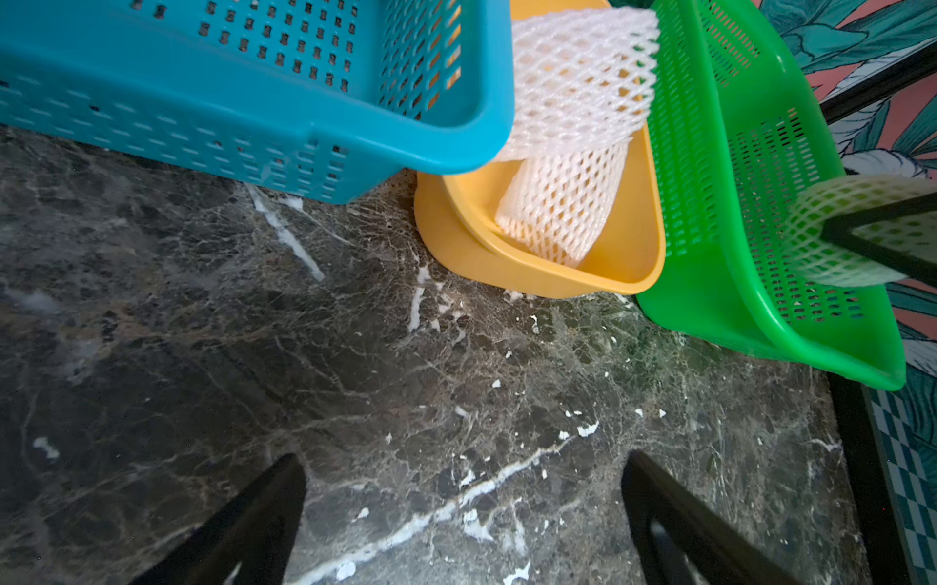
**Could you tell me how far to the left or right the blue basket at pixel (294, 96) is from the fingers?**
39 mm left

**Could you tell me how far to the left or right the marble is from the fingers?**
114 mm left

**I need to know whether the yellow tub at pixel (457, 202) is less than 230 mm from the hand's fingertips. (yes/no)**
yes

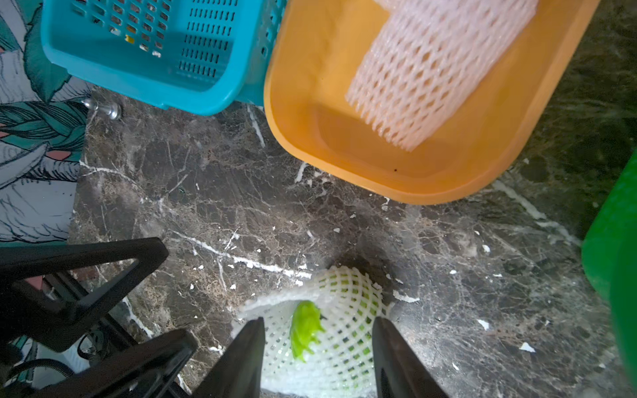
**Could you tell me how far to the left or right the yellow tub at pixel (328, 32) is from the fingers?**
10 mm right

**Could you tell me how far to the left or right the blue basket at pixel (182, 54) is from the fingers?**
174 mm left

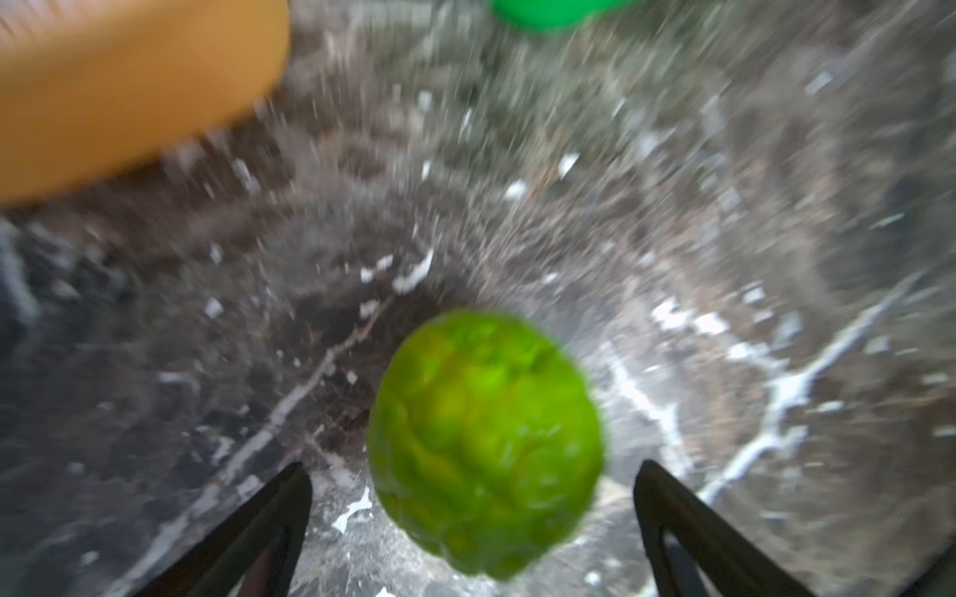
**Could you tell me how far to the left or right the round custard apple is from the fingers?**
4 mm right

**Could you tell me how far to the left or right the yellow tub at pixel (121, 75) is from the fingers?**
91 mm left

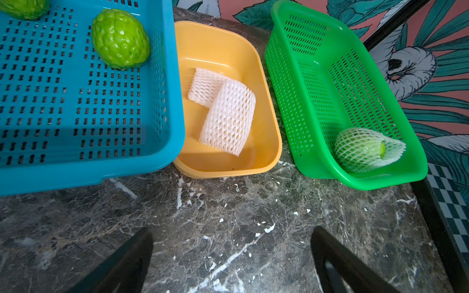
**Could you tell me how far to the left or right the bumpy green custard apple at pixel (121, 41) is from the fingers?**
144 mm left

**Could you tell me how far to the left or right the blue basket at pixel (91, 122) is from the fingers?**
186 mm left

